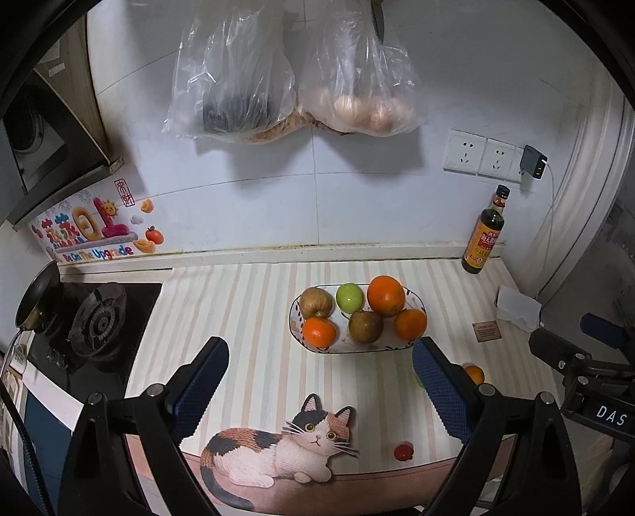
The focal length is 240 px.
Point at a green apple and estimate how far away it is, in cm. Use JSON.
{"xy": [349, 296], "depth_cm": 46.3}
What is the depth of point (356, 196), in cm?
48.2
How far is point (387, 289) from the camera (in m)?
0.443
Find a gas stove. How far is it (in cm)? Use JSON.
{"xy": [122, 310], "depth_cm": 46.5}
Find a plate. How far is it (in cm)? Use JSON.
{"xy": [389, 341], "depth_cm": 43.5}
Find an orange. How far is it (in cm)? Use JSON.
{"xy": [384, 294], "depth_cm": 44.0}
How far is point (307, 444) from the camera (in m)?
0.326
